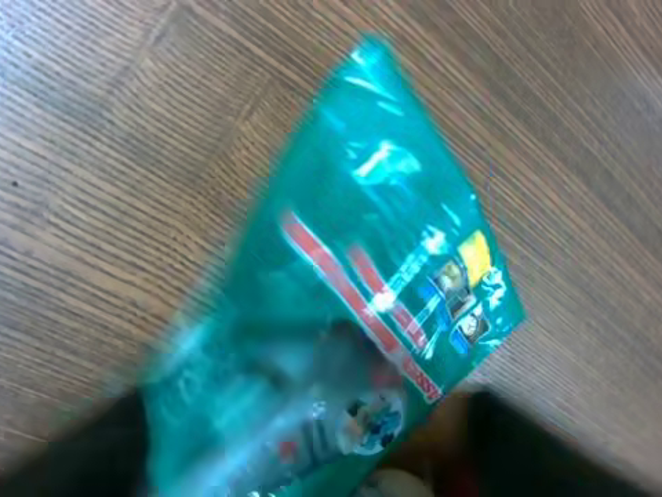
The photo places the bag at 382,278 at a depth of 16.7 centimetres.
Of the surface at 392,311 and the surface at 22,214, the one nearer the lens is the surface at 22,214.
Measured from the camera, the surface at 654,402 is 26.6 centimetres away.
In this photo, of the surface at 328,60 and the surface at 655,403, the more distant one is the surface at 655,403.
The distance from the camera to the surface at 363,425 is 17.2 centimetres.
